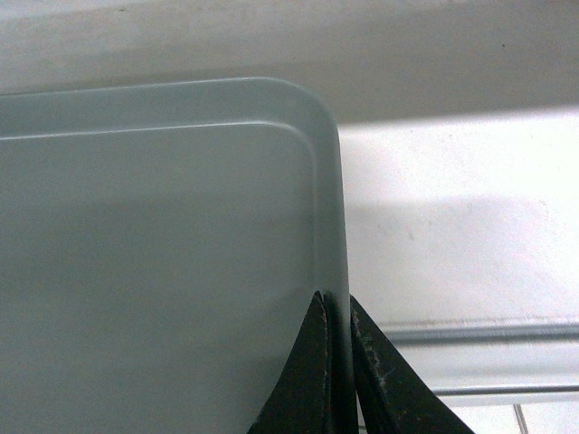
In terms of distance to the camera, which is greater: the spot at pixel (435, 355) or the spot at pixel (308, 297)? Answer: the spot at pixel (435, 355)
distance the spot at pixel (486, 149) and the spot at pixel (87, 143) Answer: approx. 8.6 in
Which is farther out, the spot at pixel (28, 293) or the spot at pixel (87, 143)? Answer: the spot at pixel (87, 143)
For this photo, is the spot at pixel (486, 149) or the spot at pixel (403, 315) closer to the camera? Answer: the spot at pixel (403, 315)
the depth at the spot at pixel (404, 65)? Answer: approx. 11.5 in
